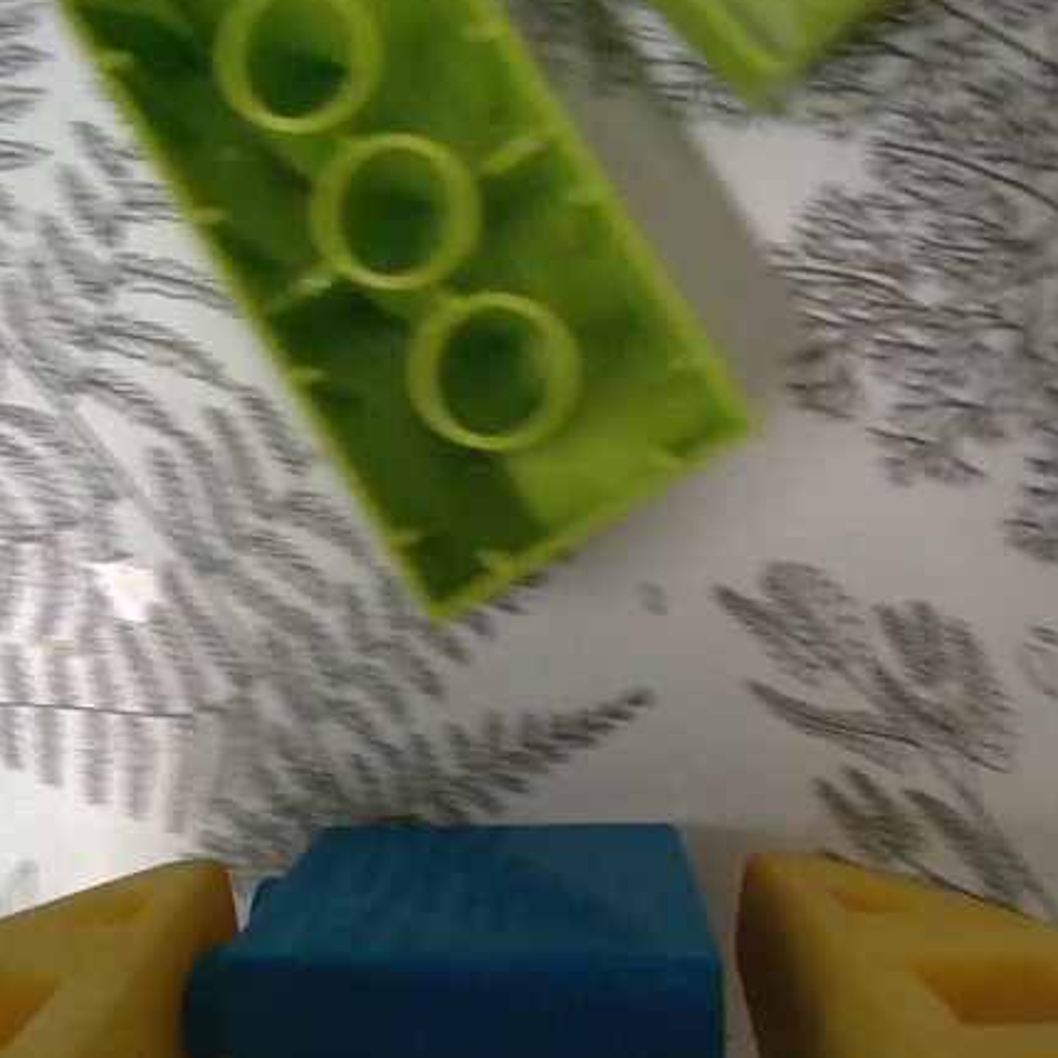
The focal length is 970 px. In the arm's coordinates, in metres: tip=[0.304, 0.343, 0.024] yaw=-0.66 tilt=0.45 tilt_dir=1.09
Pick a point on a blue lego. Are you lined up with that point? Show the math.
Blue lego: pixel (461, 992)
Where the gripper would land: (489, 903)
Gap right in the image ≈ -0.001 m
Gap up in the image ≈ 0.000 m
Image right, in the arm's axes = (cos(yaw), sin(yaw)) = (cos(-0.66), sin(-0.66)) = (0.790, -0.613)
Image up, in the arm's axes = (-sin(yaw), cos(yaw)) = (0.613, 0.790)
Move = gap right * image right + gap up * image up = -0.001 * (0.790, -0.613) + 0.000 * (0.613, 0.790) = (-0.001, 0.001) m
Goal = tip + move = (0.304, 0.343) + (-0.001, 0.001) = (0.303, 0.344) m
Length of the move = sqrt((-0.001)^2 + 0.001^2) = 0.001 m
Lined up (within 0.02 m)? 0.001 < 0.02, so yes
